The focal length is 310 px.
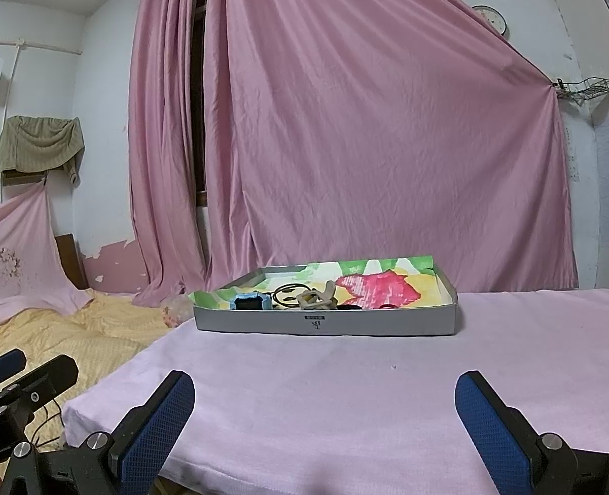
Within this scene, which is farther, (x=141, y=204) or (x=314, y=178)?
(x=141, y=204)

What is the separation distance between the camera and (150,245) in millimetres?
1780

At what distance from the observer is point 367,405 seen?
214 millimetres

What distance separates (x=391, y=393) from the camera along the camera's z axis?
226 millimetres

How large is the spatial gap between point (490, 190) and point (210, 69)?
133.1 centimetres

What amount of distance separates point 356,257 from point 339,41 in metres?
0.949

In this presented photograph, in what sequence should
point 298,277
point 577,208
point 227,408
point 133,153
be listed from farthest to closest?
1. point 133,153
2. point 577,208
3. point 298,277
4. point 227,408

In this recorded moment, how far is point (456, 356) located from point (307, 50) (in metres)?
1.369

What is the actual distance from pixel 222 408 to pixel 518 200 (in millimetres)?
1202

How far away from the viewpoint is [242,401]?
0.770 ft

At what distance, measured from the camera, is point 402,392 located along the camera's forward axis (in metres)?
0.225

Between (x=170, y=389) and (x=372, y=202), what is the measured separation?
3.769 feet

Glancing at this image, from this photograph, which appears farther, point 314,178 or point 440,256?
point 314,178

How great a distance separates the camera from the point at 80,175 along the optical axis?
2027 millimetres

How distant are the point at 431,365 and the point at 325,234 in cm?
96.3

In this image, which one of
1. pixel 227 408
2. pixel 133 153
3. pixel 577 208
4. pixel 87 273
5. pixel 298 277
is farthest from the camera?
pixel 87 273

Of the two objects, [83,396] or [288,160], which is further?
[288,160]

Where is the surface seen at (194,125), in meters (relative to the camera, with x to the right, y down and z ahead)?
(-0.593, -0.671, 1.525)

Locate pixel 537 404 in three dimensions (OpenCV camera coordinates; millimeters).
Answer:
(178, 115, 166)

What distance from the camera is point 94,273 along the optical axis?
2.122 m

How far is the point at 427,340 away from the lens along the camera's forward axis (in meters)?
0.311

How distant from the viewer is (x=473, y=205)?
1.056 metres

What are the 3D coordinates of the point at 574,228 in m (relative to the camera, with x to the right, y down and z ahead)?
(1.167, -0.128, 0.982)
